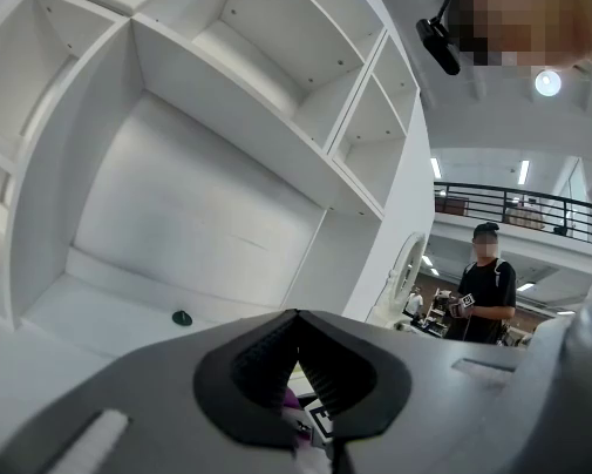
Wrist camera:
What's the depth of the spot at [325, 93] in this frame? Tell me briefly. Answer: About 0.400 m.
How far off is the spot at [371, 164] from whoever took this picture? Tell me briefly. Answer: 0.565 m, roughly.
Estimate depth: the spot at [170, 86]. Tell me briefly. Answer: About 0.235 m.
